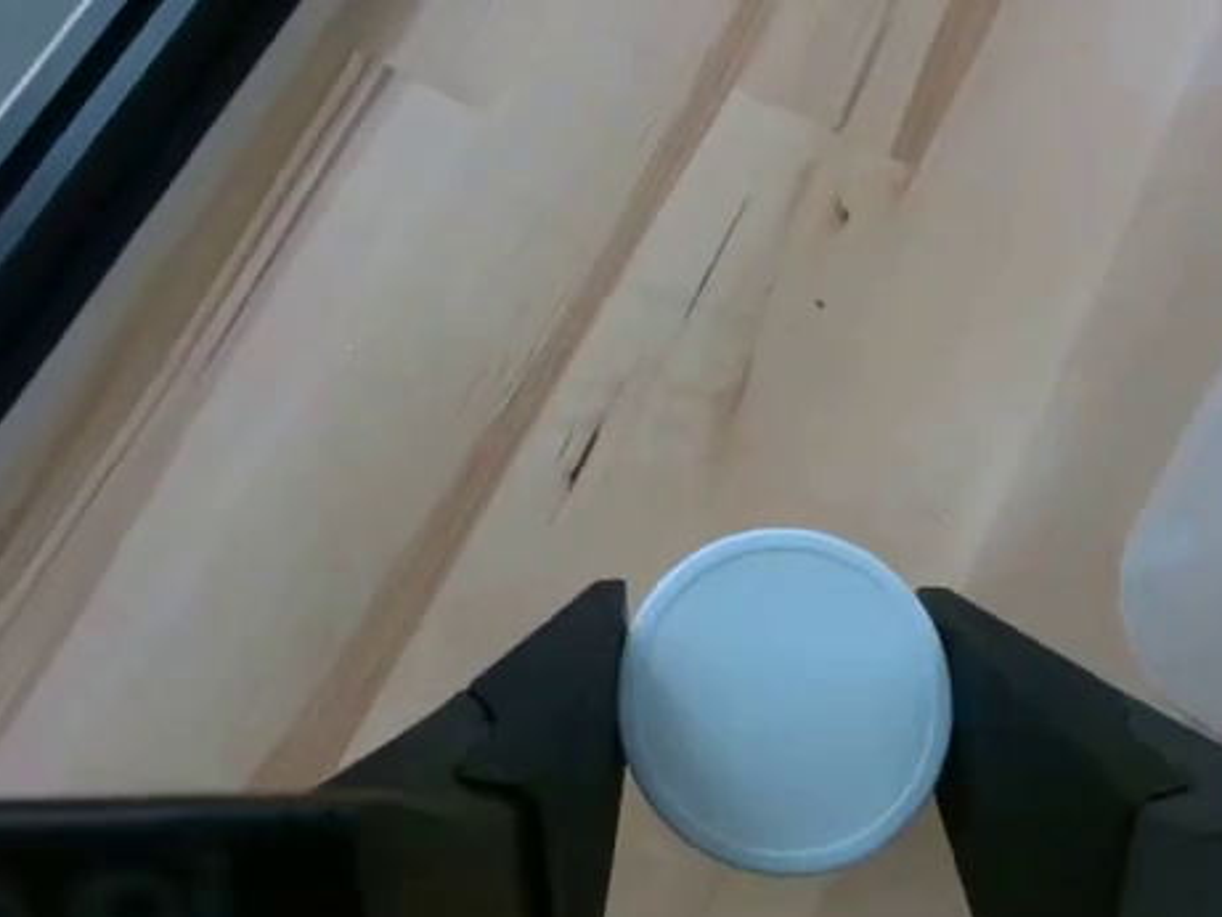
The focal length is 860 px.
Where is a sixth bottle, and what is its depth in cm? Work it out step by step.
Pixel: (785, 695)
Endpoints: (785, 528), (785, 873)
Apparent size = 873 − 528 = 345 px
True size ≈ 3.6 cm
Depth = focal length × true size / apparent size = 860 × 3.6 / 345 = 9.0 cm
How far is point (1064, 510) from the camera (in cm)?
16.5
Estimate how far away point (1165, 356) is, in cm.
17.1
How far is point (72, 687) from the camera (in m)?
0.158
